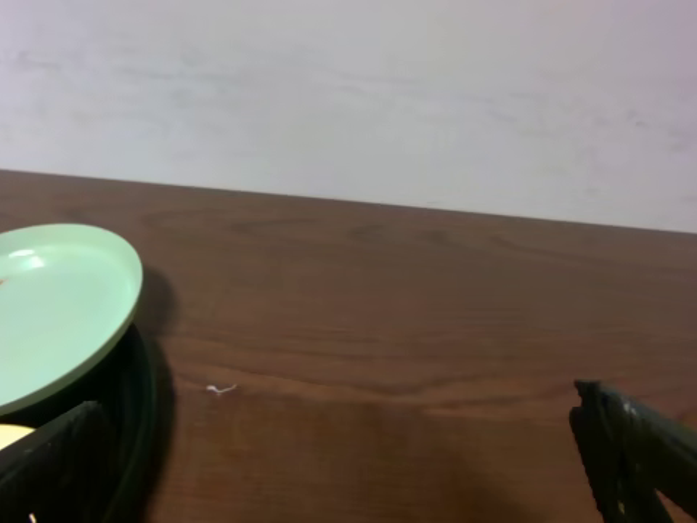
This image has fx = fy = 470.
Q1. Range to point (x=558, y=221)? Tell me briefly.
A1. Maybe 61.8 cm.

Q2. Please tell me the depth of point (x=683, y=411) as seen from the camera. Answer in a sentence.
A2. The camera is 34.4 cm from point (x=683, y=411).

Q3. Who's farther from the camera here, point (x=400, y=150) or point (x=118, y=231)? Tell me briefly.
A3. Point (x=400, y=150), I'd say.

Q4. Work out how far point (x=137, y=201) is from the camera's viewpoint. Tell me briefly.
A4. 56.3 cm, roughly.

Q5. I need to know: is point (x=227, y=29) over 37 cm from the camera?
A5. Yep

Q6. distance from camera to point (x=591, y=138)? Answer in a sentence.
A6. Point (x=591, y=138) sits about 56.4 cm away.

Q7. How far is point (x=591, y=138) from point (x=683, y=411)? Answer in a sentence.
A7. I get 33.9 cm.

